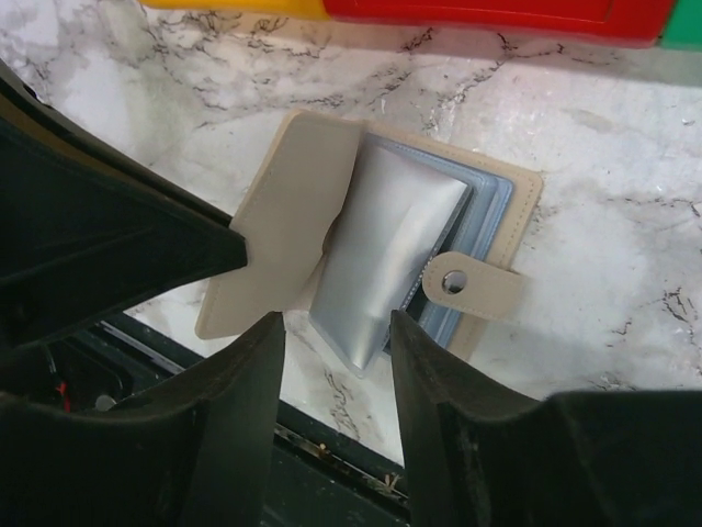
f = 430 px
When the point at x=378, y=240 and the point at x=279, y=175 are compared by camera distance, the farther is the point at x=378, y=240.
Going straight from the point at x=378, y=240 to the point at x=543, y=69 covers 0.096m.
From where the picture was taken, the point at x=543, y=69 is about 0.171m away.
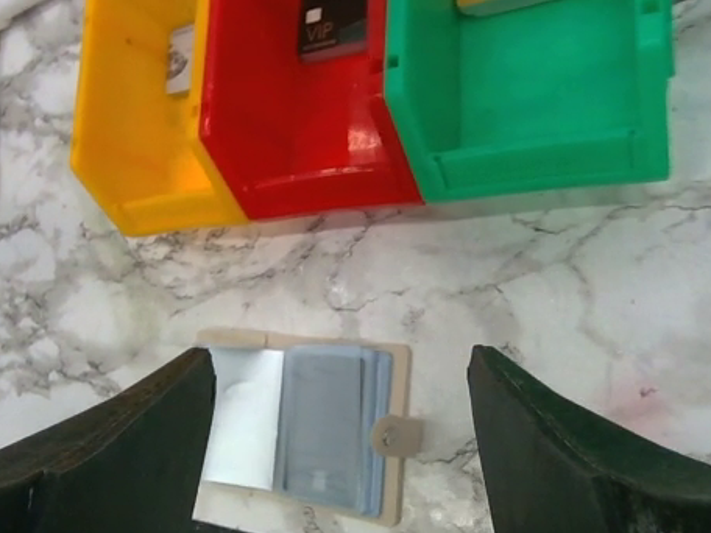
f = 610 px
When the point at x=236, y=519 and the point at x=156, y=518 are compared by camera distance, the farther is the point at x=236, y=519.
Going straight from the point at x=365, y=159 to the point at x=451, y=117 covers 0.067m.
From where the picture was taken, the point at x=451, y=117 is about 0.342m away.
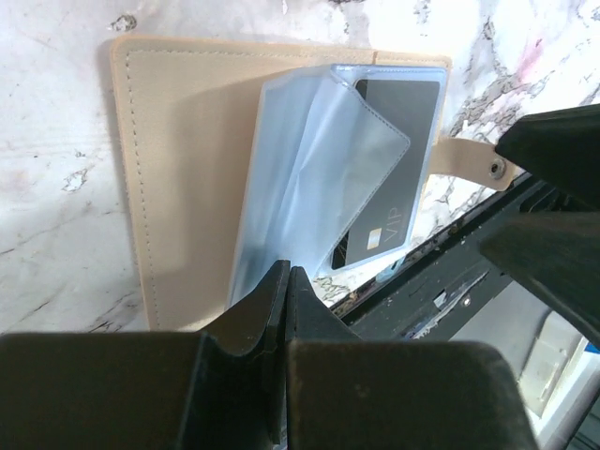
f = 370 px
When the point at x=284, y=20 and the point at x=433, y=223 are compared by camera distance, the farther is the point at x=433, y=223.
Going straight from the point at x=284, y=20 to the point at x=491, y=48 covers 0.145m.
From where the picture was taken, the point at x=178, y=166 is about 0.118m away.
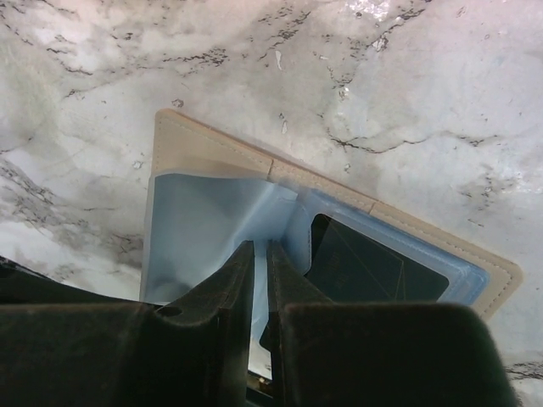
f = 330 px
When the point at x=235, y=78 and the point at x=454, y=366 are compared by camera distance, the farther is the point at x=235, y=78.
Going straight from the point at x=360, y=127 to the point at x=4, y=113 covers 0.208m.
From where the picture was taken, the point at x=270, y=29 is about 0.120m away.
